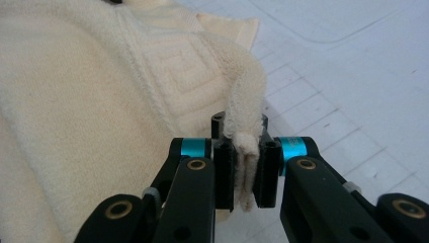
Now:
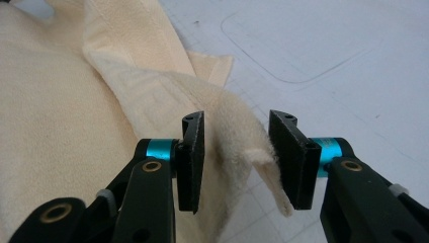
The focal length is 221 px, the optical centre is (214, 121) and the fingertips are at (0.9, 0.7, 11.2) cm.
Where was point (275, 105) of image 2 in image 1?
[306, 63]
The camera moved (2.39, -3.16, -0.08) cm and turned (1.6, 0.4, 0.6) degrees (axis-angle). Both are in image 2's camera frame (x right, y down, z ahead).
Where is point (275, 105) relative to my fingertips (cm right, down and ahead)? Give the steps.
In image 1: (306, 63)
Lens distortion: small
Corrected for the turn = (306, 63) rotated by (-1.6, -0.4, -0.6) degrees = (303, 69)
Parallax in y = 69 - 105 = -36 px
Pixels from centre = 69 - 121 = -52 px
Depth = (focal length * move down - pixels from centre * move ahead) / parallax = (221 * (-3.16) - (-52) * (-0.08)) / (-36) = (-698.36 - 4.16) / (-36) = -702.52 / (-36) = 19.5 cm
Right of the camera = (x - centre x) * depth / focal length = (275 - 214) * 19.5 / 221 = 5.4 cm
Down from the camera = (y - centre y) * depth / focal length = (105 - 121) * 19.5 / 221 = -1.4 cm
Offset = (right, down, depth) - fingertips = (5.4, -1.4, 19.5) - (0.9, 0.7, 11.2) = (4.5, -2.1, 8.3) cm
Between the fingers? no
